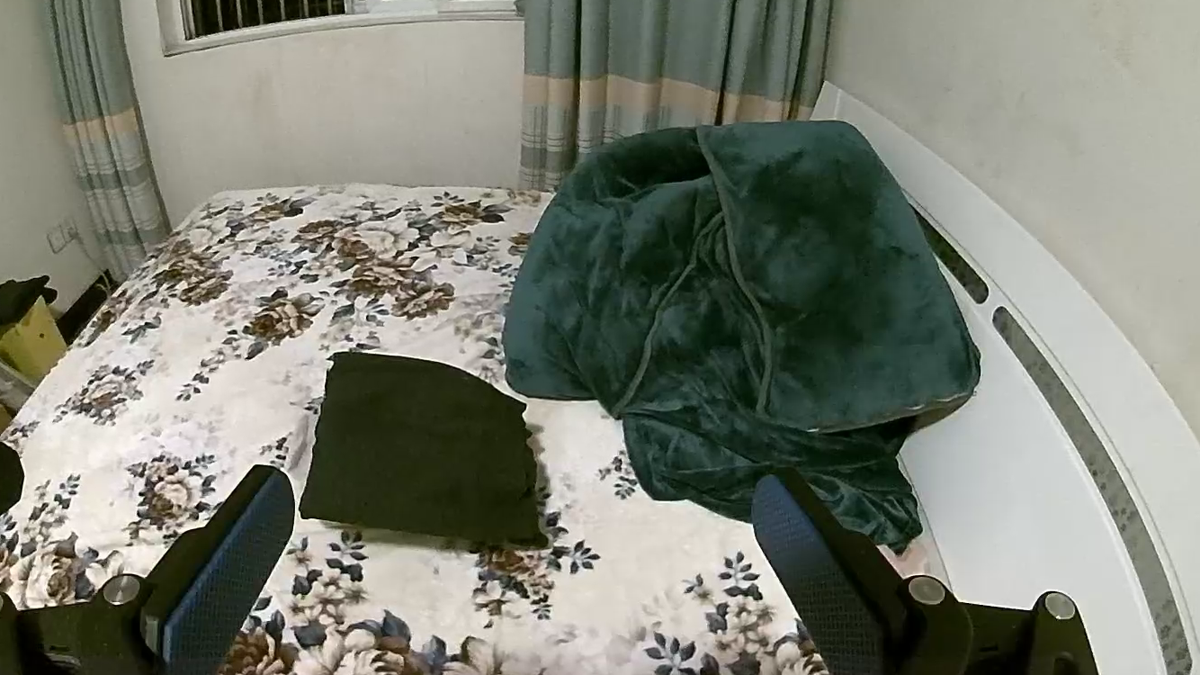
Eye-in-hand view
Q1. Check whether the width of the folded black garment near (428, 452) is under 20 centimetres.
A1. No.

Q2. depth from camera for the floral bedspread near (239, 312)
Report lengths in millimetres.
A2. 1120

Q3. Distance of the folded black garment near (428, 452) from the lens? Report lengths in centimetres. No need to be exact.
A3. 74

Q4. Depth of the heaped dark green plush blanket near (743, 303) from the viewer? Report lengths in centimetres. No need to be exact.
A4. 89

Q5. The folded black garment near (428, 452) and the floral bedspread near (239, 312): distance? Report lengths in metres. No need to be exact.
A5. 0.65

